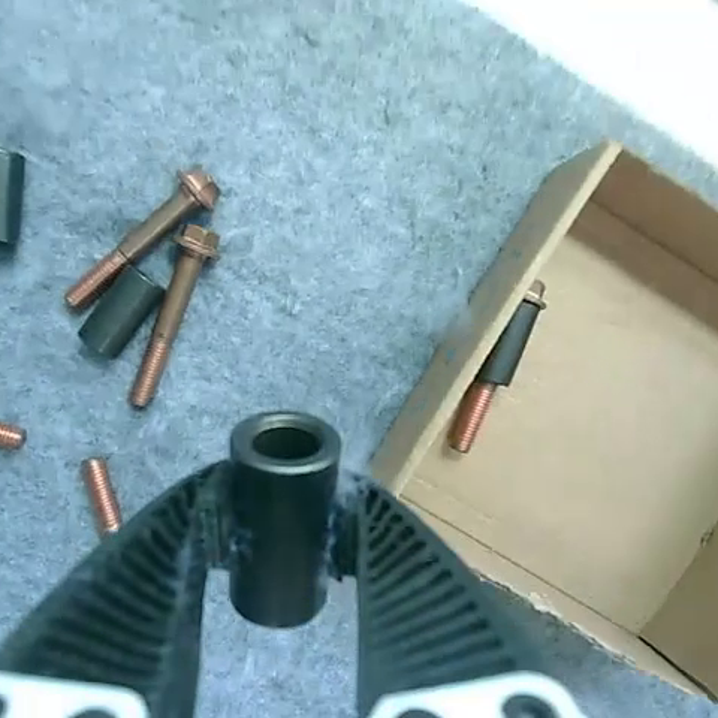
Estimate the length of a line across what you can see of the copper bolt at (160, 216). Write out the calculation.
True size ≈ 7.2 cm
Endpoints: (68, 289), (211, 178)
Apparent size = √((211 − 68)² + (289 − 178)²) = 181 px
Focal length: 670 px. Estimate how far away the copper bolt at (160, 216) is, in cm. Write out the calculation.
Depth = focal length × true size ÷ apparent size = 670 × 7.2 ÷ 181 = 26.7 cm
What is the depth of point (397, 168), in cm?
27.7
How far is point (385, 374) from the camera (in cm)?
28.2
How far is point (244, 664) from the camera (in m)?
0.284
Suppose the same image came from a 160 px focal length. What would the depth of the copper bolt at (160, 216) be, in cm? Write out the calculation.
Depth = focal length × true size ÷ apparent size = 160 × 7.2 ÷ 181 = 6.4 cm
